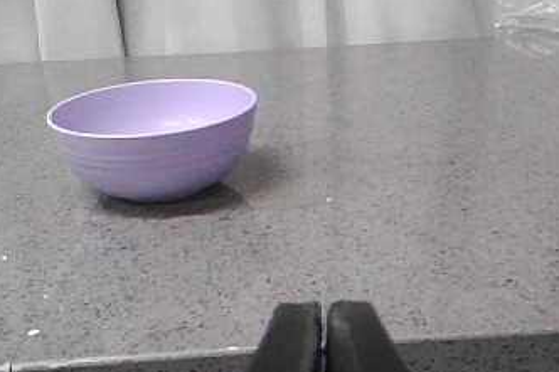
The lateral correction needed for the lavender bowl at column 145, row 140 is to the left.
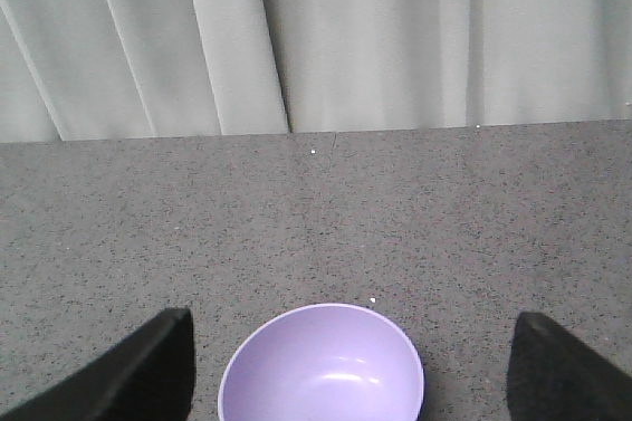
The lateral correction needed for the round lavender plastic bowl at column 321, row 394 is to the left.
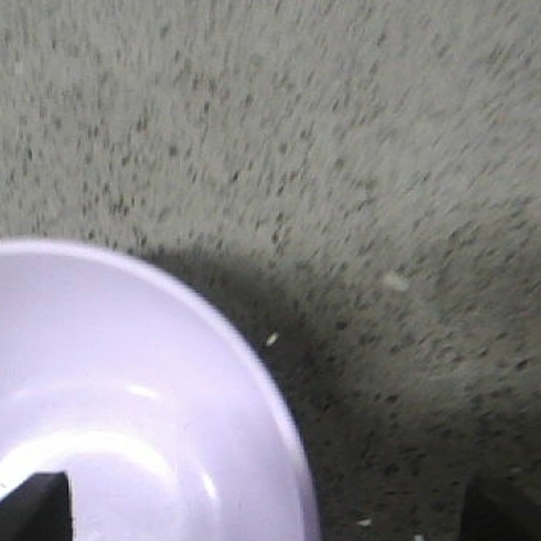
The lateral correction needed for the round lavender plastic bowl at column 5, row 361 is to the left.
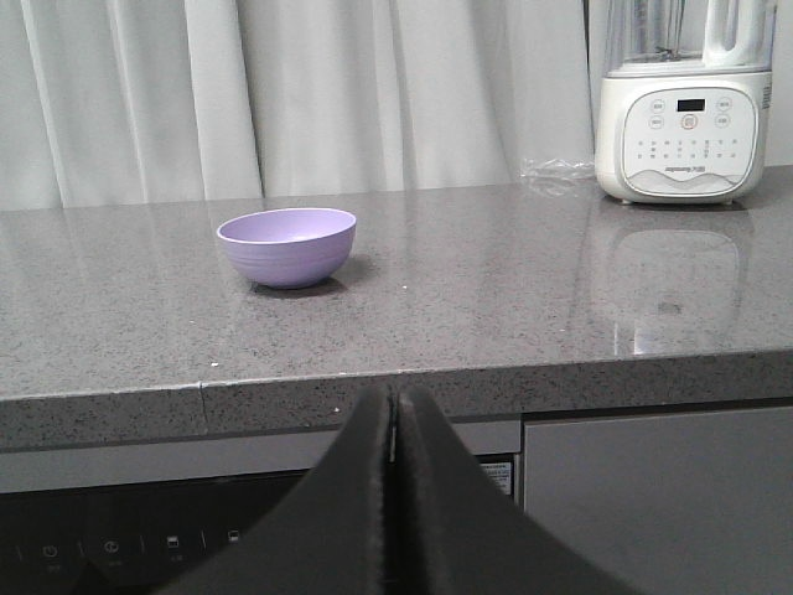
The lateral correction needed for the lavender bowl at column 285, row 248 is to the left.
